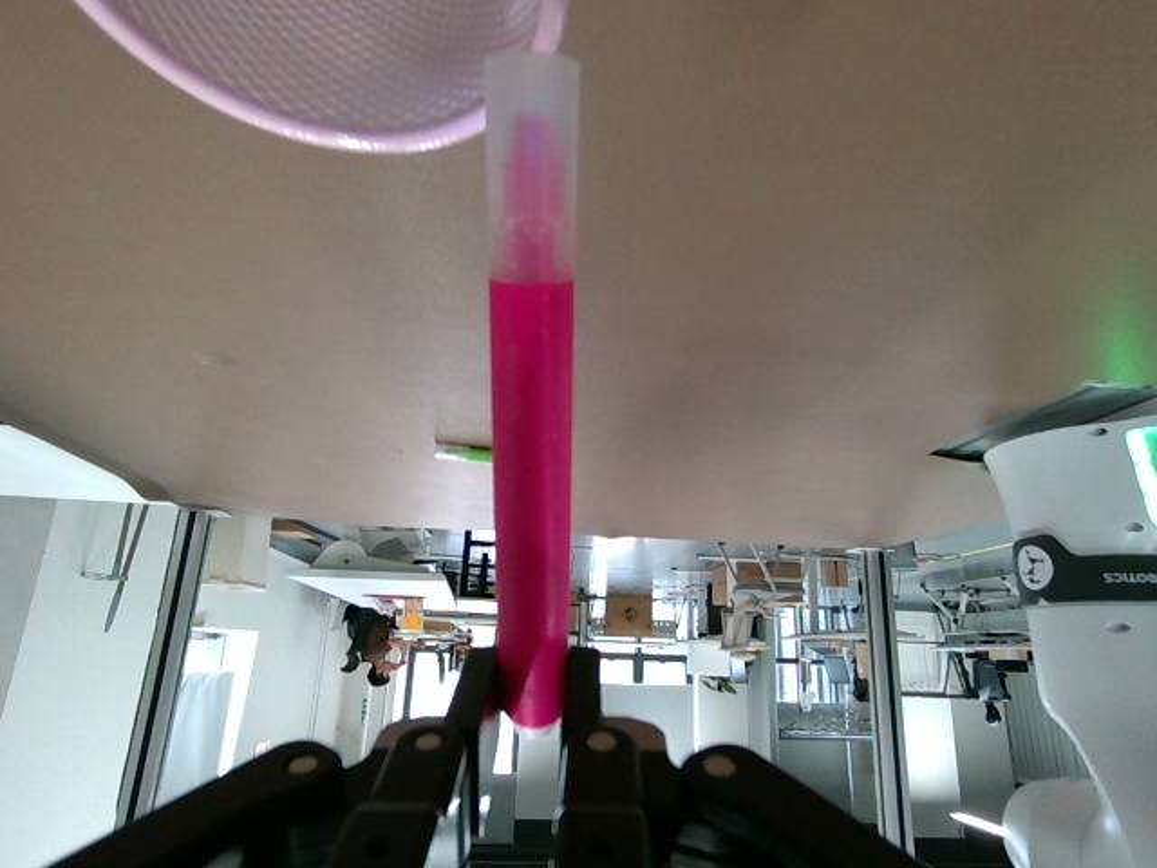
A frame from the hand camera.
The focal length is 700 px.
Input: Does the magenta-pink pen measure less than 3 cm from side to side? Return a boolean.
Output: true
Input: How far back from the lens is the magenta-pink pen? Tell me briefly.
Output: The magenta-pink pen sits about 10 cm away.
